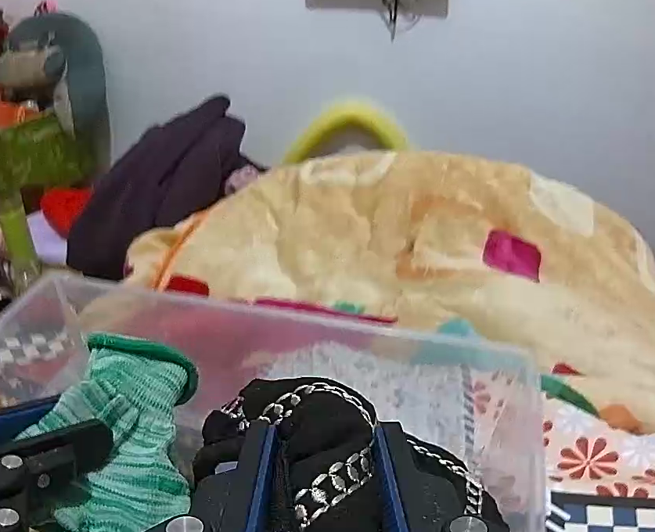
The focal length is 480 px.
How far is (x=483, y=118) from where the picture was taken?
1.366 m

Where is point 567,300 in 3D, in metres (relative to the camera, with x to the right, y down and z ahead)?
(0.305, 0.038, 0.561)

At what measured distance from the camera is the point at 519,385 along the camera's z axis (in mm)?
183

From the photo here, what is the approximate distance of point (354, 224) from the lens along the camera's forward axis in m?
0.701

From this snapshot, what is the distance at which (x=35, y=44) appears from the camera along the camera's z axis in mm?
1381

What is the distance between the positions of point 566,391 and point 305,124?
130.5 centimetres

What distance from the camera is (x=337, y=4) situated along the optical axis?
1.298m

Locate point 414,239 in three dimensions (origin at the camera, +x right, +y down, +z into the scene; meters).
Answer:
(0.119, -0.037, 0.663)

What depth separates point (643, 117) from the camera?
1.211 meters

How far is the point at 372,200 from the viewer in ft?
2.347

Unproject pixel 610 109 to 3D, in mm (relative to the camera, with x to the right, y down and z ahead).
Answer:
(849, -498, 1236)

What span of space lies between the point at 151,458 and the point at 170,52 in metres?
1.604

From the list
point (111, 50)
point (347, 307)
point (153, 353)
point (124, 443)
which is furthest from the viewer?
point (111, 50)

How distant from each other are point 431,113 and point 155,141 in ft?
2.804

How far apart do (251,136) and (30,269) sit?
2.950 ft

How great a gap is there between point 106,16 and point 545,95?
1476mm

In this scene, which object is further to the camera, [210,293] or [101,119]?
[101,119]

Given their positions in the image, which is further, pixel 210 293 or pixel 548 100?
pixel 548 100

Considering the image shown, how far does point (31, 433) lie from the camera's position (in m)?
0.145

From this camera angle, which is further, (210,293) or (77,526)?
(210,293)

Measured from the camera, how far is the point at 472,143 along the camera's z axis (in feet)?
4.641

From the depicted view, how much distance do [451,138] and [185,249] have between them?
40.17 inches

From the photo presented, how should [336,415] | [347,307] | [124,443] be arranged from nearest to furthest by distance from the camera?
[336,415] → [124,443] → [347,307]
